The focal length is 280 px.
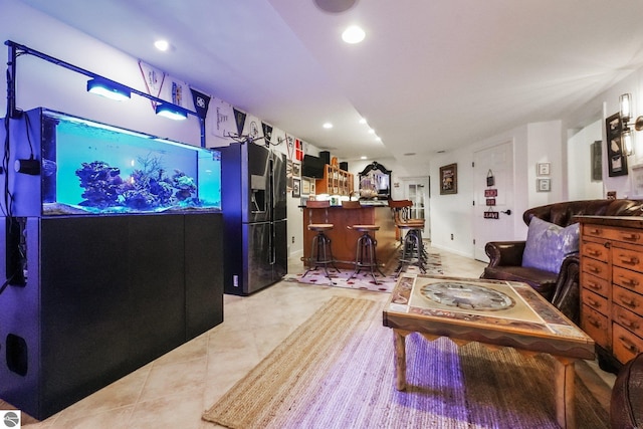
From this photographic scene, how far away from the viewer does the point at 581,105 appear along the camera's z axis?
132 inches

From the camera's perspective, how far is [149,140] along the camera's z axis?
1.87m

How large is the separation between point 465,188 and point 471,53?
3.94 m

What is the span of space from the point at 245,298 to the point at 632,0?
3800 mm

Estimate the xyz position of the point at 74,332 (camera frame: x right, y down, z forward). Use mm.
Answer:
(-1329, 633, 1482)

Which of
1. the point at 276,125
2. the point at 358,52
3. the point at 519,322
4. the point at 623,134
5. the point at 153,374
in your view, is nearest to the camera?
the point at 519,322

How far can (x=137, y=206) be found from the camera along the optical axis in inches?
72.4

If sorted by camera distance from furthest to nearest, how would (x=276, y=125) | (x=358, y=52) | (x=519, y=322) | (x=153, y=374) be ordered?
1. (x=276, y=125)
2. (x=358, y=52)
3. (x=153, y=374)
4. (x=519, y=322)

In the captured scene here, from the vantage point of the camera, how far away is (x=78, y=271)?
150 centimetres

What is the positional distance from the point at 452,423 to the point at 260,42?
118 inches

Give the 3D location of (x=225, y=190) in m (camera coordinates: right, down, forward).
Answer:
(-1.16, -0.29, 3.33)

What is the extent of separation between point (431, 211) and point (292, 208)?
3566 mm

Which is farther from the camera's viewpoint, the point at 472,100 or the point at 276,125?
the point at 276,125

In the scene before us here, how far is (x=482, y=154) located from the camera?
5.02 metres

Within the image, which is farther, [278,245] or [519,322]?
[278,245]

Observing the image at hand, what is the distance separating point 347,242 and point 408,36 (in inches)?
117

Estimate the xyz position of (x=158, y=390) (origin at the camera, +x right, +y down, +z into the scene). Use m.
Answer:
(-0.93, 1.00, 1.57)

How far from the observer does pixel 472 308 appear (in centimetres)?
143

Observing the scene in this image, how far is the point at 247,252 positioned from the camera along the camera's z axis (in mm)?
3240

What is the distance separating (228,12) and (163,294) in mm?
2124

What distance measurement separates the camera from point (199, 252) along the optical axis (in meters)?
2.26

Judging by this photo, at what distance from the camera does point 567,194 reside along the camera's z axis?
13.0 feet

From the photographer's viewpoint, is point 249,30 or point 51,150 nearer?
point 51,150
